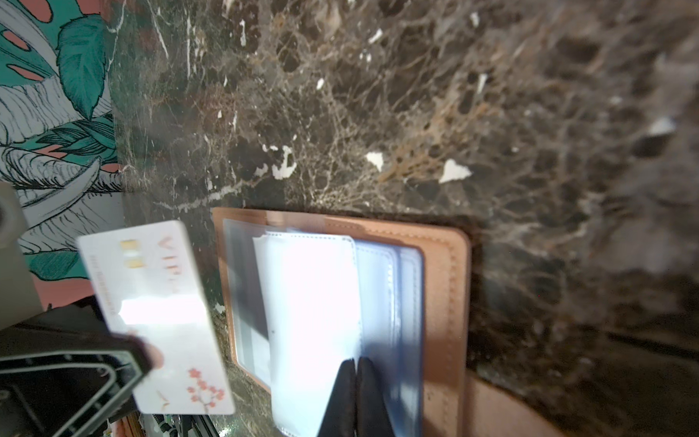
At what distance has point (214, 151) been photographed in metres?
0.18

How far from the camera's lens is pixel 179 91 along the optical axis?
0.730 ft

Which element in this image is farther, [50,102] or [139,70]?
[50,102]

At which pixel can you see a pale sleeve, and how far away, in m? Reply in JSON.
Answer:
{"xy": [314, 297], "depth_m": 0.106}

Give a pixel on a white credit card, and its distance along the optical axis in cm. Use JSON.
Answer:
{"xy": [159, 305], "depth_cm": 11.2}

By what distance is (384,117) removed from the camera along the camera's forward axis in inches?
3.44

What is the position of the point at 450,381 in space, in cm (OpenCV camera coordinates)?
(2.9, 4.4, 7.2)

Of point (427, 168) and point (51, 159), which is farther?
point (51, 159)

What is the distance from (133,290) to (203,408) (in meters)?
0.06

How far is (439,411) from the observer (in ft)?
0.24

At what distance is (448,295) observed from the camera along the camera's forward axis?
7.1 cm

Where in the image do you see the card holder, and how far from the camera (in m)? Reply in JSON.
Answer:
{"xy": [447, 297], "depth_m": 0.071}

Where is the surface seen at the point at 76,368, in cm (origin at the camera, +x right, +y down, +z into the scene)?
(-13.3, 6.9, 12.6)

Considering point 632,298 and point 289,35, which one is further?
point 289,35

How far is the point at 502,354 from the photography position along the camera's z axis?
2.69 inches

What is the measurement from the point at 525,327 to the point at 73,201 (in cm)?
71.9

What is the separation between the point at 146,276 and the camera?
111mm

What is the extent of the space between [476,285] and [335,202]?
0.195 ft

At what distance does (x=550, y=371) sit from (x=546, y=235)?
3.1 cm

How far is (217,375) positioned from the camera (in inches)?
4.48
